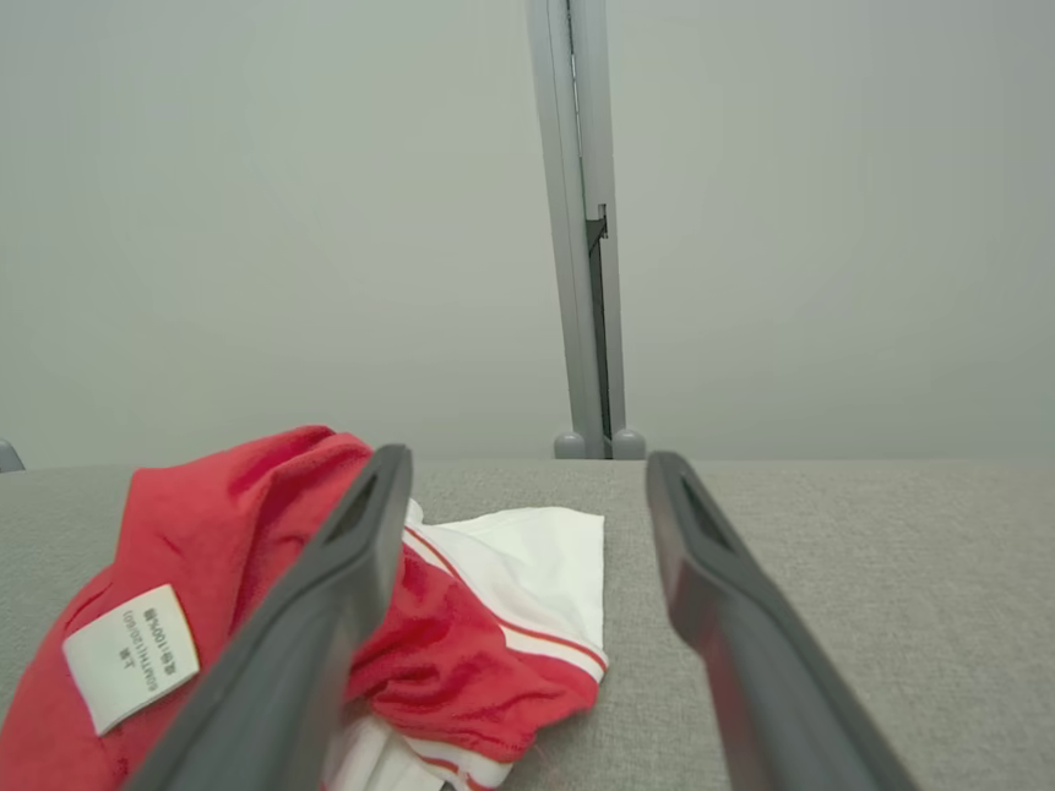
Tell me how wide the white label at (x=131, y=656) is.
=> A grasp on the white label at (x=131, y=656) requires a jaw opening of about 3.0 cm.
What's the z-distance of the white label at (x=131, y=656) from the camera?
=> The image puts the white label at (x=131, y=656) at a depth of 14.4 cm.
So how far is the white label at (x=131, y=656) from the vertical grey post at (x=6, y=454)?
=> Going straight from the white label at (x=131, y=656) to the vertical grey post at (x=6, y=454) covers 113.5 cm.
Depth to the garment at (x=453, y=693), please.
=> The distance between the lens and the garment at (x=453, y=693) is 20.3 cm.
